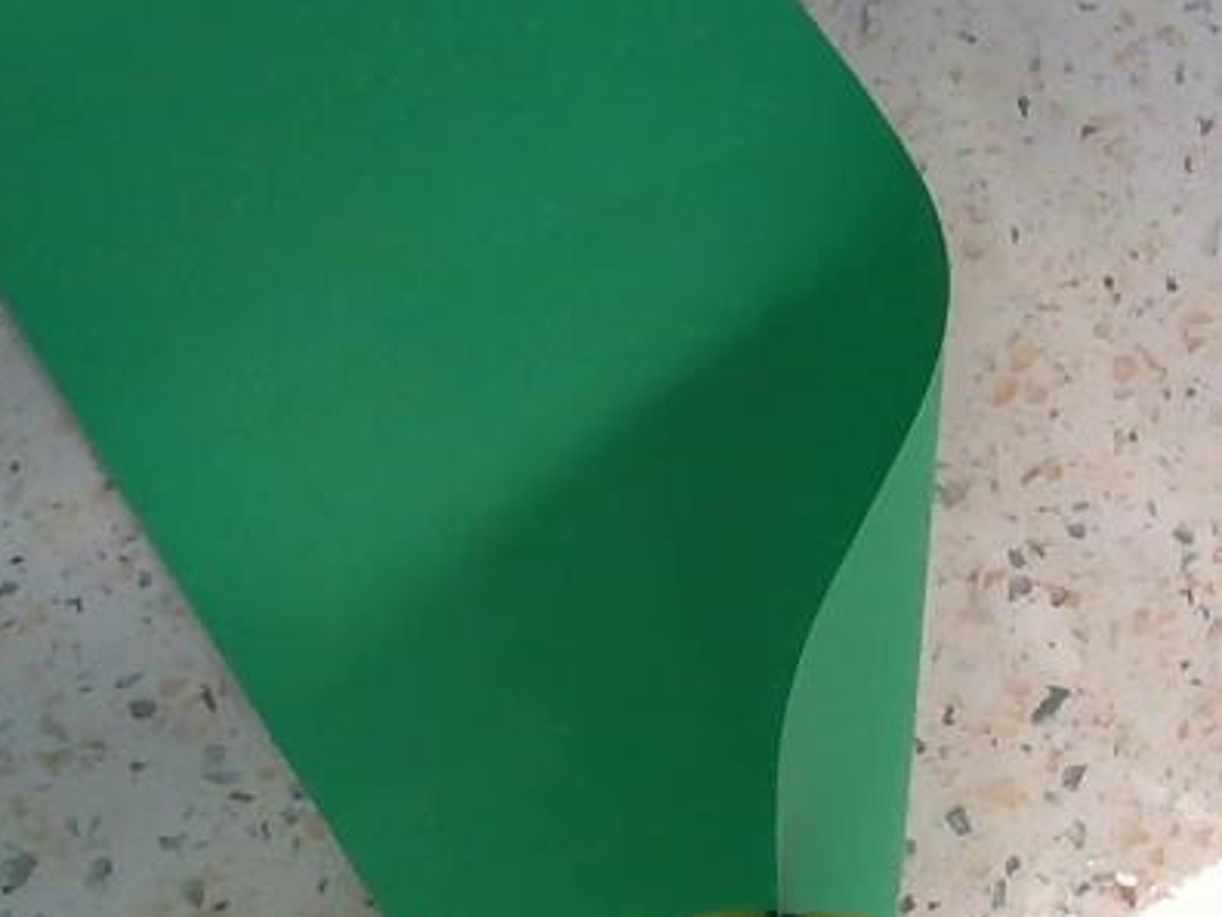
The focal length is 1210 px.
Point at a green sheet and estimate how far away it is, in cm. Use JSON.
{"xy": [464, 248], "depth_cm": 13.7}
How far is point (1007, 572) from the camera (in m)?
0.146
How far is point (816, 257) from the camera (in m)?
0.143
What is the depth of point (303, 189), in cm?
13.5
